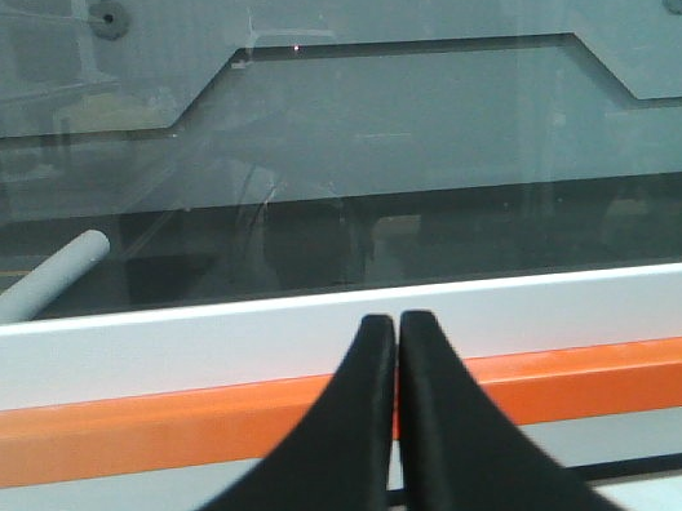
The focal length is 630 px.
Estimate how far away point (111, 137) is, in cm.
94.1
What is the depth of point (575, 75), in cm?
100.7
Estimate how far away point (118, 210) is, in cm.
97.4
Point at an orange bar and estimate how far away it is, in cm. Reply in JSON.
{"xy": [669, 365], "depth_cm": 28.6}
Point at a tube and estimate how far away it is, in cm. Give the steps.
Location: (56, 276)
Edge pixels: (40, 265), (61, 293)
Size in the image = √((61 − 40)² + (293 − 265)²) = 35 px
Actual size ≈ 3.3 cm
Distance from the camera = focal length × actual size / size in the image = 630 × 3.3 / 35 = 59.4 cm
